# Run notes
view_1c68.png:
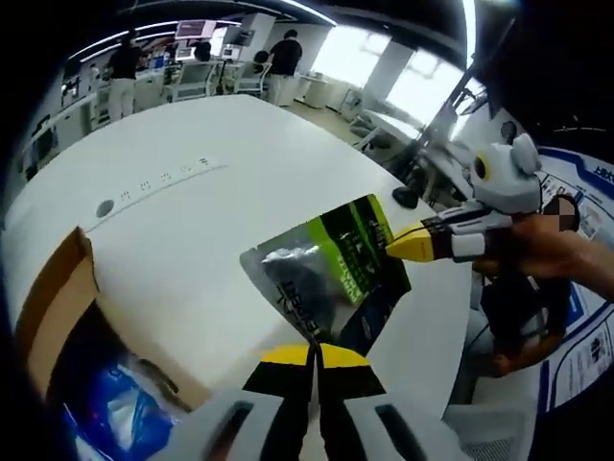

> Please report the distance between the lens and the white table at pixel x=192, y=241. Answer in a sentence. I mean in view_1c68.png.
It's about 21.8 cm away.
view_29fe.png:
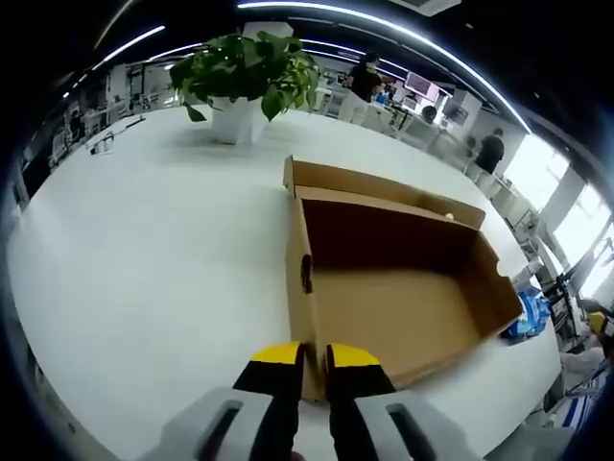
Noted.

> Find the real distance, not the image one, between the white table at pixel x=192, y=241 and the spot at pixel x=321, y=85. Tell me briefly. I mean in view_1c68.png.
441.4 cm or so.
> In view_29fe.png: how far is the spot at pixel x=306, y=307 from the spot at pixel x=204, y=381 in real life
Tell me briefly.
Straight line: 12.4 cm.
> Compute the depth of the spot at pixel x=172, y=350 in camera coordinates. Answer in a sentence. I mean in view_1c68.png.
The depth is 14.1 cm.
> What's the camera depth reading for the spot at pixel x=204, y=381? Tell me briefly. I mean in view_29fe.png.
Roughly 13.2 cm.
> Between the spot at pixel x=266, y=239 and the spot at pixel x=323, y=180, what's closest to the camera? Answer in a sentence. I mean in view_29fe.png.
The spot at pixel x=266, y=239 is nearer.
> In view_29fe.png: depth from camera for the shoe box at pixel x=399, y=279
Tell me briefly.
About 23.9 cm.
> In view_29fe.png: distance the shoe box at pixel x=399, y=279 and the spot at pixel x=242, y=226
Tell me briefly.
Around 21.8 cm.
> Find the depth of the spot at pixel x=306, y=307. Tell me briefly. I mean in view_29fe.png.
Roughly 12.2 cm from the viewpoint.
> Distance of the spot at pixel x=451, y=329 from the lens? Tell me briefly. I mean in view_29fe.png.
About 20.1 cm from the camera.
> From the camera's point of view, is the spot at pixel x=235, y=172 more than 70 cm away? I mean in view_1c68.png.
No
